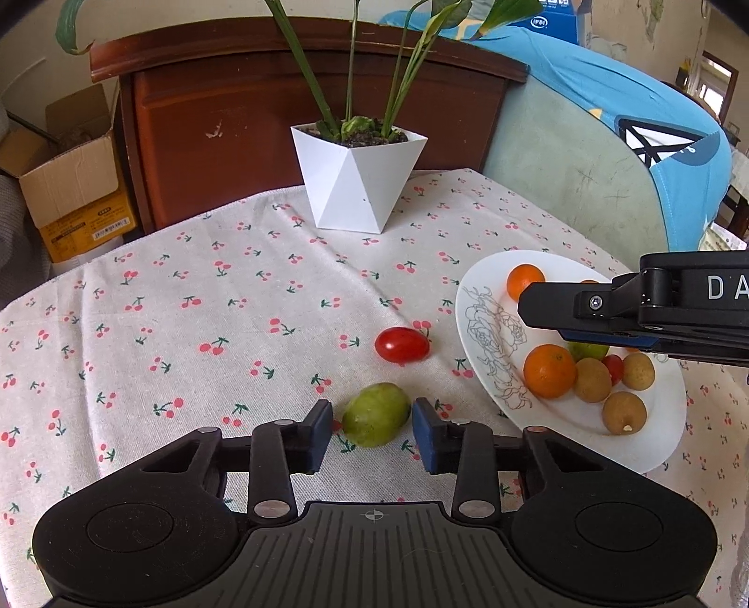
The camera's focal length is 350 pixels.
How wide do my fingers need to spread to hold the lime seen at <375, 414>?
2.5 cm

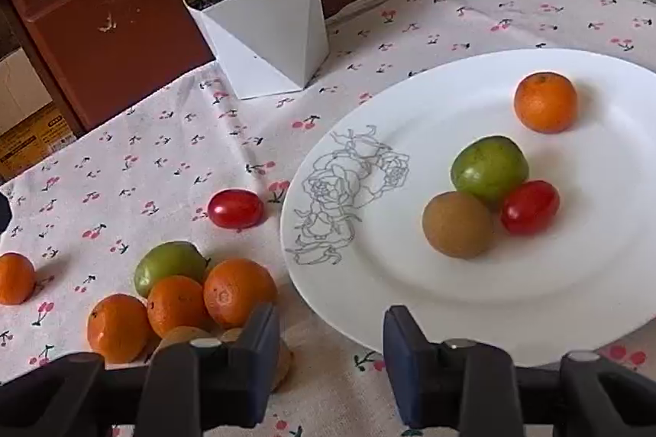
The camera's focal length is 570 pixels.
How wide do my fingers need to spread to hold the green fruit seen at <492, 165>?
3.0 cm

